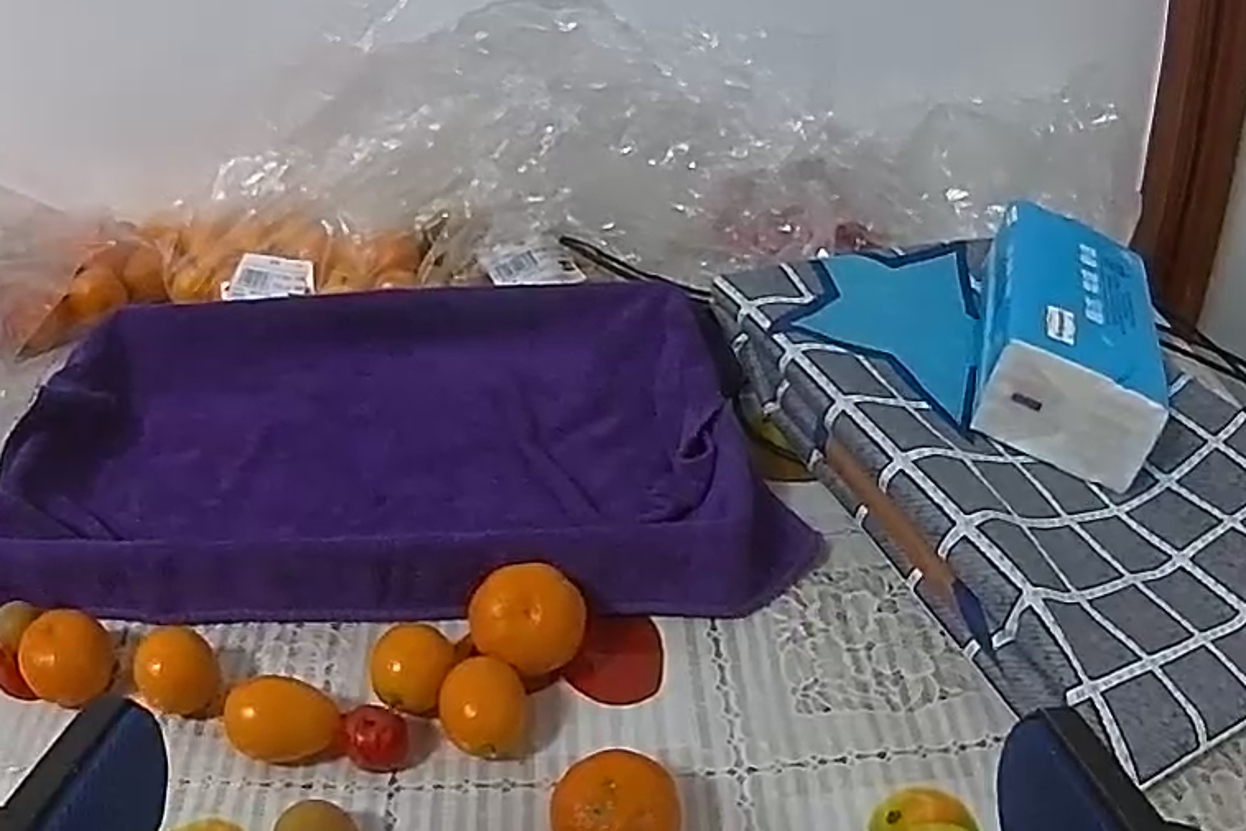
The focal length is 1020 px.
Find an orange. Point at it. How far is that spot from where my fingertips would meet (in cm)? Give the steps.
Where the fingertips would meet: pixel (591, 703), depth ≈ 12.9 cm
Orange: pixel (613, 800), depth ≈ 30.1 cm
Ahead = object depth - fingertip depth = 30.1 - 12.9 = 17.2 cm
Right of the fingertips ≈ 0.8 cm
Down from the fingertips ≈ 8.1 cm
Straight-line distance = sqrt(ahead^2 + right^2 + down^2) = sqrt(17.2^2 + 0.8^2 + 8.1^2) = 19.0 cm
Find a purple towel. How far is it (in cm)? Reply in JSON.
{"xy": [357, 451], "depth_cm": 49.1}
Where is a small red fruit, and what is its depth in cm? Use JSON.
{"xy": [376, 733], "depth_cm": 33.7}
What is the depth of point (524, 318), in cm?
55.8
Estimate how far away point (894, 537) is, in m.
0.414
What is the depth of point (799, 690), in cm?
36.8
